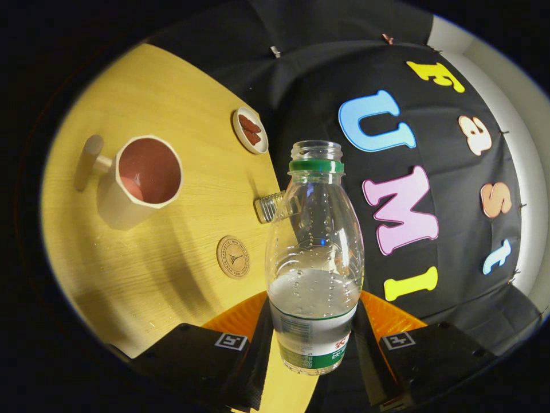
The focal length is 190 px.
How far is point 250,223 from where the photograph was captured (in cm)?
45.5

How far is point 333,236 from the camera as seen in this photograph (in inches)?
3.55

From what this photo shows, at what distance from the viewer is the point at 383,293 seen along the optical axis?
2.084 ft

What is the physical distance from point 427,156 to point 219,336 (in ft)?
2.814

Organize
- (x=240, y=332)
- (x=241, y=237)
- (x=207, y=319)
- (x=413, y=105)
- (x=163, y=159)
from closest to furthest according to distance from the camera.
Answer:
(x=240, y=332) < (x=163, y=159) < (x=207, y=319) < (x=241, y=237) < (x=413, y=105)

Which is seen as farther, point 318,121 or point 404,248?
point 318,121

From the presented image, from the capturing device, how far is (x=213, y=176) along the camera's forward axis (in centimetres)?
42.5

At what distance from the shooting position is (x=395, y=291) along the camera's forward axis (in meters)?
0.616

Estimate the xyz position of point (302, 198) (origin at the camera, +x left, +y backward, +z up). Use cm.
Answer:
(-1.4, -9.8, 0.5)

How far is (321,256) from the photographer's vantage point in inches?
3.54

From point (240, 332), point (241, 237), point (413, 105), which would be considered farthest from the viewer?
point (413, 105)

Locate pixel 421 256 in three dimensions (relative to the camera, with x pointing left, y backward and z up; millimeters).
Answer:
(-593, -574, -236)

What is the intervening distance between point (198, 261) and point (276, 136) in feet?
2.291

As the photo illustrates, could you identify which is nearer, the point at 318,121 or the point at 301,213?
the point at 301,213

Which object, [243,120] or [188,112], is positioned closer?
[188,112]

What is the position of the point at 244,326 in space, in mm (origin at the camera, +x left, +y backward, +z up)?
(22, -86, -77)

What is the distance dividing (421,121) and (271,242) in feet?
2.884

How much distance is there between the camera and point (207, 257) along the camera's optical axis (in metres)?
0.294

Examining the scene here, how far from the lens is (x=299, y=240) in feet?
0.308

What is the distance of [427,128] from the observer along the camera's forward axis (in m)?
0.541

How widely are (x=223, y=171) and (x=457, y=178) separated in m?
0.888

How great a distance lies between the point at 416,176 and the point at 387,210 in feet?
0.684

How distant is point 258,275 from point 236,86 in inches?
41.94
